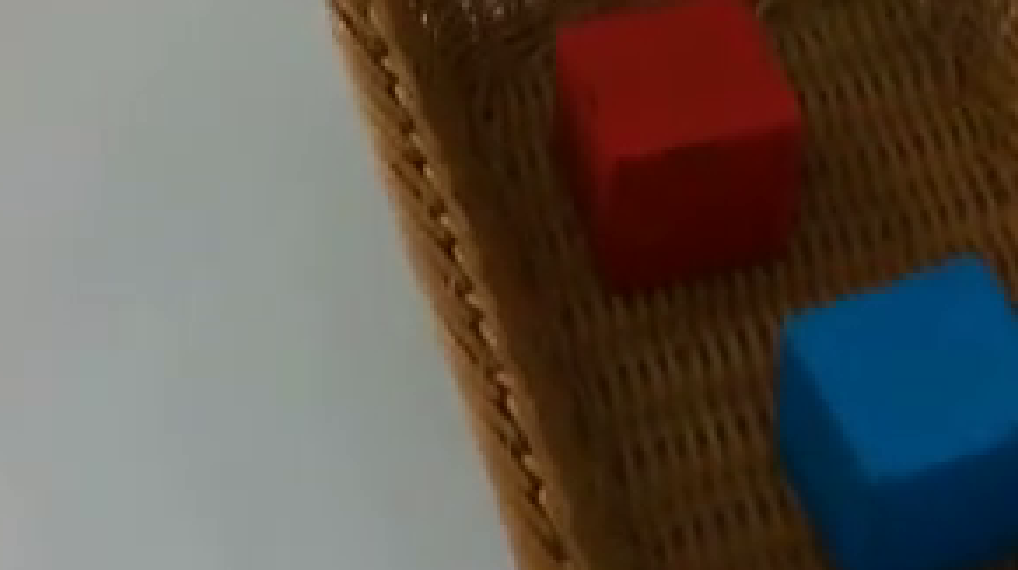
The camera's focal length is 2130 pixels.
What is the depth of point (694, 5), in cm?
53.0
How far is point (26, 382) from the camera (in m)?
0.536
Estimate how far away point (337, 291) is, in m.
0.555
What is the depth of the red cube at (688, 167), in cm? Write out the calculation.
Real size ≈ 6.8 cm
Endpoints: (651, 4), (712, 270)
Apparent size = √((712 − 651)² + (270 − 4)²) = 273 px
Depth = focal length × real size ÷ apparent size = 2130 × 6.8 ÷ 273 = 53.1 cm
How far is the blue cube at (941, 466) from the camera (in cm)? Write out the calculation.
Real size ≈ 6.7 cm
Endpoints: (871, 292), (981, 564)
Apparent size = √((981 − 871)² + (564 − 292)²) = 293 px
Depth = focal length × real size ÷ apparent size = 2130 × 6.7 ÷ 293 = 48.7 cm
